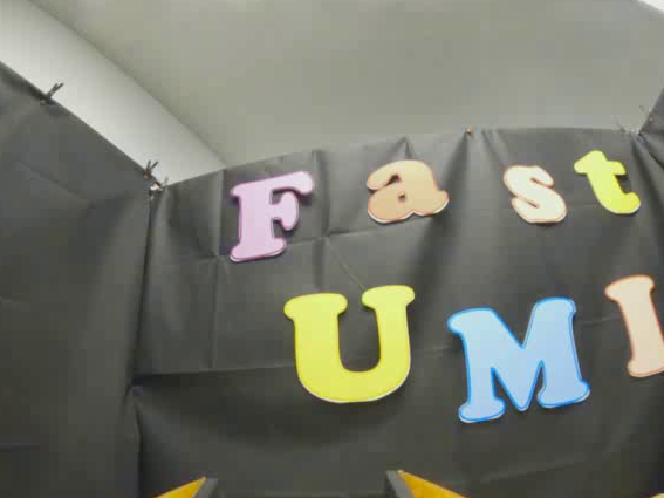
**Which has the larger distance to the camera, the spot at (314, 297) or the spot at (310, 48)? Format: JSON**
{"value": "spot at (310, 48)"}

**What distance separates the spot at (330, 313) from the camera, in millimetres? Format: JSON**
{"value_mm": 985}

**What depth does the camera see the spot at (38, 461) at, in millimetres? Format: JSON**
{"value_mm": 548}

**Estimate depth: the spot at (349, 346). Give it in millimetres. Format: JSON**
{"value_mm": 930}

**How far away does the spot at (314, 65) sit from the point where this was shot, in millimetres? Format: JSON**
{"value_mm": 2397}

